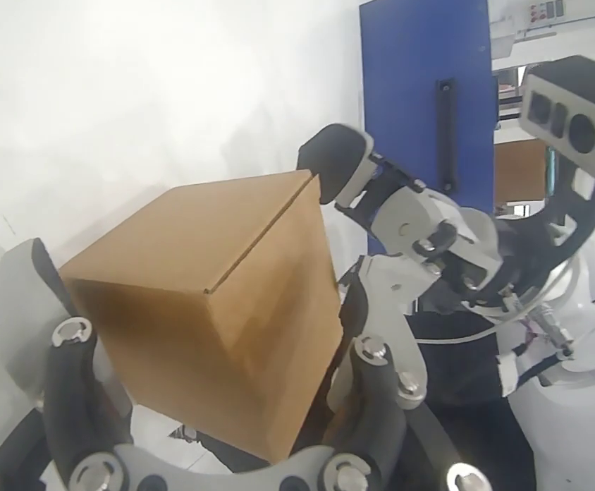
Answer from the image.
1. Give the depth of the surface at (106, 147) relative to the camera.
Close to 13.9 cm.
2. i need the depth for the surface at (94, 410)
I'd estimate 6.3 cm.
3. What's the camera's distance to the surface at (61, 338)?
It's about 7.1 cm away.
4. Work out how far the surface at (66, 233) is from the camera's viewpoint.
I'd say 12.2 cm.
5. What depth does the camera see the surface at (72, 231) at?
It's about 12.4 cm away.
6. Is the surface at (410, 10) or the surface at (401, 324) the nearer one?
The surface at (401, 324) is the nearer one.
